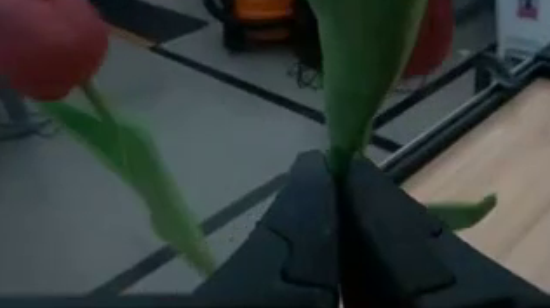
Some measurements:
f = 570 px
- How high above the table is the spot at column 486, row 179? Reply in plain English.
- Its height is 0.0 centimetres.
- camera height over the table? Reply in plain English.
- It's 38.2 centimetres up.
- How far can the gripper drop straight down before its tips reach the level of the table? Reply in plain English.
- The drop is 31.2 centimetres.
